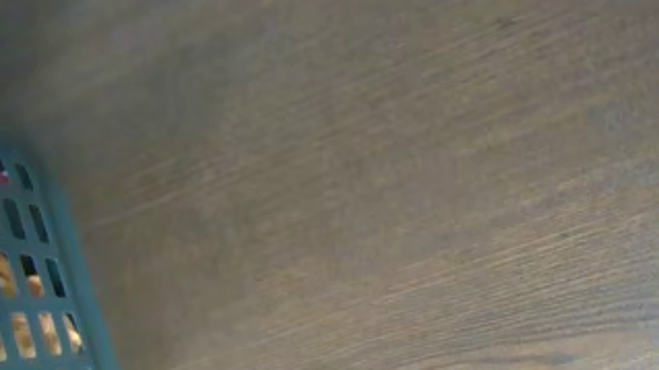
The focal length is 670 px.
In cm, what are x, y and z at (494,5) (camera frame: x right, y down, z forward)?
(10.1, -10.8, 41.1)

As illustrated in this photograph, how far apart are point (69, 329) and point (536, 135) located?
30.6 cm

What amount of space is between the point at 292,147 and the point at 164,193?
9.5 centimetres

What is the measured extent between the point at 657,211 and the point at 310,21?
243 millimetres

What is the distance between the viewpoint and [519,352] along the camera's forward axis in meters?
0.376

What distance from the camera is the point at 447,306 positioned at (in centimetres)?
39.3

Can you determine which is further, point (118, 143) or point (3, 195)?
point (118, 143)

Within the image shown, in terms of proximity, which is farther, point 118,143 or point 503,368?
point 118,143

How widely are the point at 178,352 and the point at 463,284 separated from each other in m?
0.193

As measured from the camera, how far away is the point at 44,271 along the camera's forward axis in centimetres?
42.1

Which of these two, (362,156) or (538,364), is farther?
(362,156)

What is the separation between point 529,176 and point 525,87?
5.3cm

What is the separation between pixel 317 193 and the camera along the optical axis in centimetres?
42.8

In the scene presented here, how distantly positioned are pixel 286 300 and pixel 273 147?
99mm

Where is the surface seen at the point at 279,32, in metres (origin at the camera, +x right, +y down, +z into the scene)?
(-0.031, -0.098, 0.452)

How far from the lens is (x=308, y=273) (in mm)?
422

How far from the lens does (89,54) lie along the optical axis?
49.4 centimetres

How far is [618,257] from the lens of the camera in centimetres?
36.7

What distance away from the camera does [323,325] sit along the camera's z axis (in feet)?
1.360

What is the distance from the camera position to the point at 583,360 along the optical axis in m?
0.365

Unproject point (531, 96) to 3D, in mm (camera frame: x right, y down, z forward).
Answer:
(120, -52, 396)
